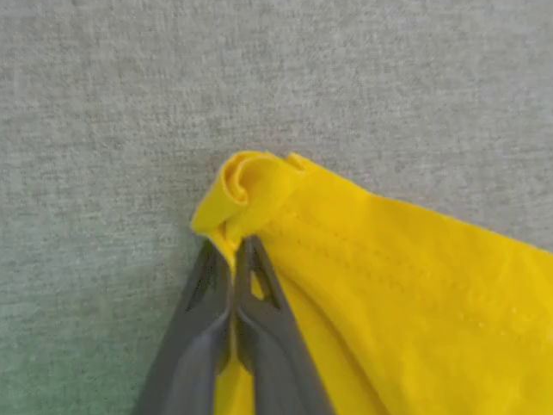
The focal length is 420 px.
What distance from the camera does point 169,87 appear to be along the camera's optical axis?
0.296 ft

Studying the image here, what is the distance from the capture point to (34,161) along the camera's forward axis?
0.268ft

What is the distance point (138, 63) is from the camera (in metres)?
0.089

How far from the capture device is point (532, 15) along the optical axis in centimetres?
11.9

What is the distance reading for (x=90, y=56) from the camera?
3.38 inches

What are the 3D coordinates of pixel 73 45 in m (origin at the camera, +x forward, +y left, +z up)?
(0.085, 0.043, 0.035)

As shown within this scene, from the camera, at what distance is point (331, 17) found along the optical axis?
0.101 metres

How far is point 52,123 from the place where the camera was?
83 mm

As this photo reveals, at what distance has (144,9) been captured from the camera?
3.51 inches

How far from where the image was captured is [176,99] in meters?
0.091
